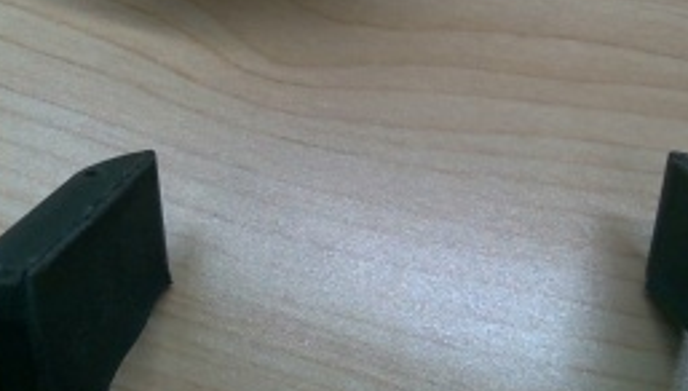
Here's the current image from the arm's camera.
[INFO] depth reading for the spot at pixel (523, 365): 3.8in
[INFO] the spot at pixel (169, 338) distance from lens: 4.0in
[INFO] spatial distance the spot at pixel (252, 65) to the spot at pixel (523, 365): 3.1in
[INFO] lens-to-spot at pixel (563, 261) distance: 4.1in
[INFO] distant one of the spot at pixel (381, 261), the spot at pixel (84, 22): the spot at pixel (84, 22)
[INFO] the spot at pixel (252, 65) camera distance: 4.8in
[INFO] lens-to-spot at pixel (22, 60) distance: 4.9in
